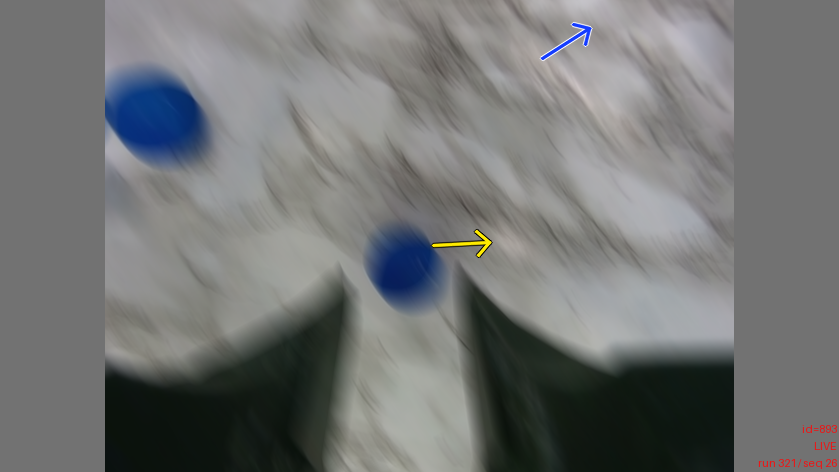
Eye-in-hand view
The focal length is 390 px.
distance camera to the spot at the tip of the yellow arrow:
0.172 m.
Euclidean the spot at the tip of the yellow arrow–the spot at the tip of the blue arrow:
0.089 m.
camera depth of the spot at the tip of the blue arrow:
0.131 m.
